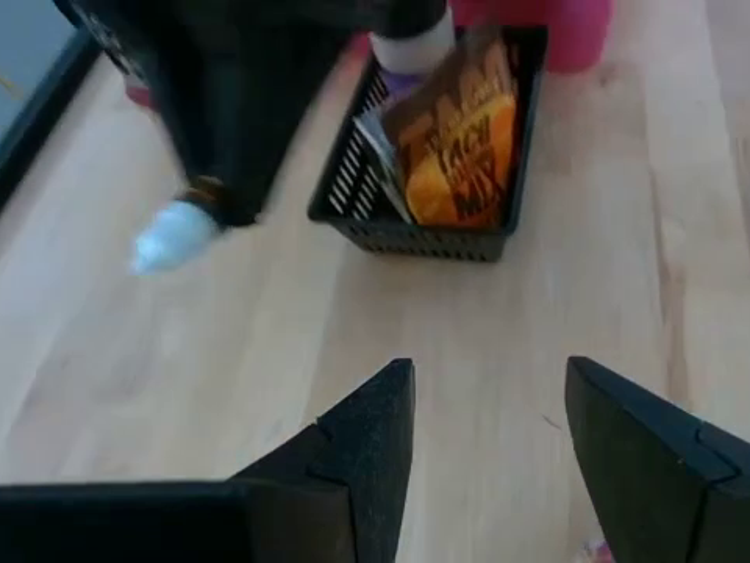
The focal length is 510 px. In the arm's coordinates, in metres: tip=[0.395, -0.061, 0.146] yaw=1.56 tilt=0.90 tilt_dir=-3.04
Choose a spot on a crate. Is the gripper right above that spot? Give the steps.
Crate: pixel (350, 205)
Where the gripper would land: (508, 489)
Offset right in the image ≈ -0.081 m
Offset up in the image ≈ 0.154 m
Image right, in the arm's axes = (cos(yaw), sin(yaw)) = (cos(1.56), sin(1.56)) = (0.011, 1.000)
Image up, in the arm's axes = (-sin(yaw), cos(yaw)) = (-1.000, 0.011)
Move = offset right × image right + offset up × image up = -0.081 × (0.011, 1.000) + 0.154 × (-1.000, 0.011) = (-0.155, -0.079) m
Target = tip + move = (0.395, -0.061) + (-0.155, -0.079) = (0.240, -0.140) m
Distance to move = √((-0.155)² + (-0.079)²) = 0.174 m
Lined up (within 0.02 m)? 0.174 ≥ 0.02, so no
